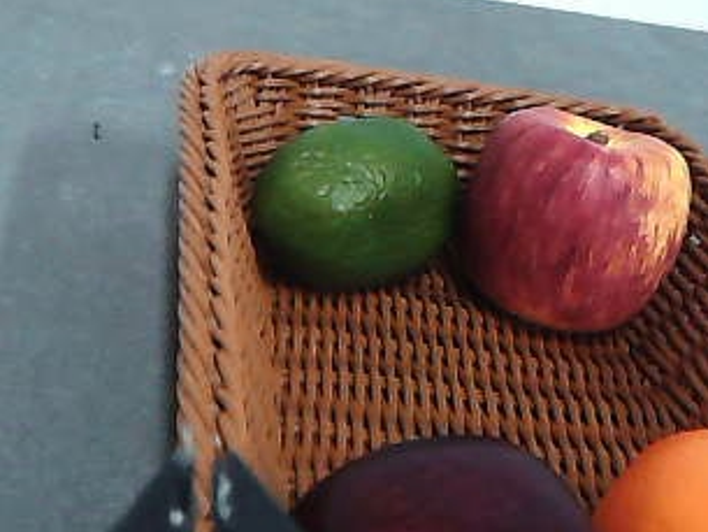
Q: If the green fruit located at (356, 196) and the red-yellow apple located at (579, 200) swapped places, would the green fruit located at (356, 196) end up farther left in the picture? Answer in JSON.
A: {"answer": "no"}
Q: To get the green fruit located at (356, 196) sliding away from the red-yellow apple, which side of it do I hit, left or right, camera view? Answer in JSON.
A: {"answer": "right"}
